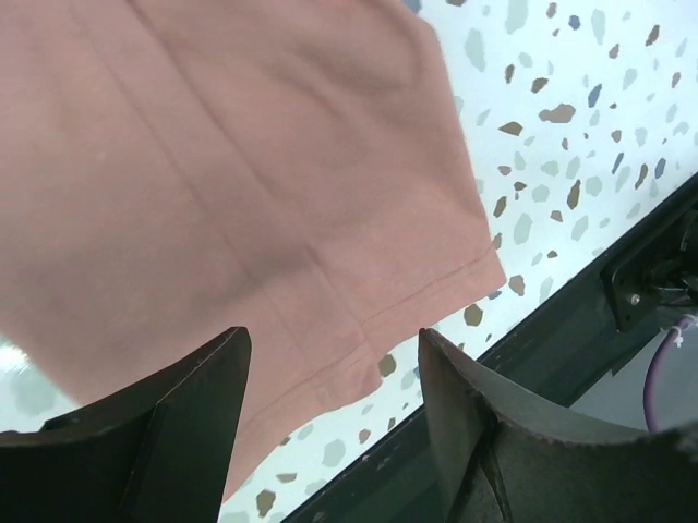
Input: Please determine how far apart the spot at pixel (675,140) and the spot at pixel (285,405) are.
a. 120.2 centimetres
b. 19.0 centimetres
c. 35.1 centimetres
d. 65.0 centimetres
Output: c.
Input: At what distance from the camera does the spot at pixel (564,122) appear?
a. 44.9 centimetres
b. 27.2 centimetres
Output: b.
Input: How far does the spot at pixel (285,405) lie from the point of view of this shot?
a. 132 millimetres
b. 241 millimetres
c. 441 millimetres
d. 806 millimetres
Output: b.
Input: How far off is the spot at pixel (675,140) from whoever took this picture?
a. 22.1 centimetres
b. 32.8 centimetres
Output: b.
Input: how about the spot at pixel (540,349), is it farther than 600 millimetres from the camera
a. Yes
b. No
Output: b.
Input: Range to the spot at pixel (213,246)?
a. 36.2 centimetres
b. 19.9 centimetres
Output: b.
